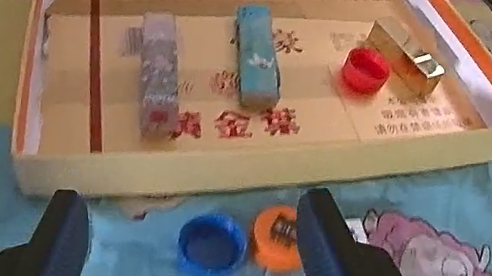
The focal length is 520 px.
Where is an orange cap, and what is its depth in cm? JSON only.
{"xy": [277, 239], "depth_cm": 22.0}
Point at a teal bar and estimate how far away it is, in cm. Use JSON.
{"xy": [256, 54], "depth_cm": 31.0}
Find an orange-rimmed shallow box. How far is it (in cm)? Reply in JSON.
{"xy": [269, 155], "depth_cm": 23.3}
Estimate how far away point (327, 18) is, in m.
0.372
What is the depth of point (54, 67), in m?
0.299
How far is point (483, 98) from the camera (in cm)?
31.6
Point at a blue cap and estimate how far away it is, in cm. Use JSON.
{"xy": [211, 247], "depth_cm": 22.2}
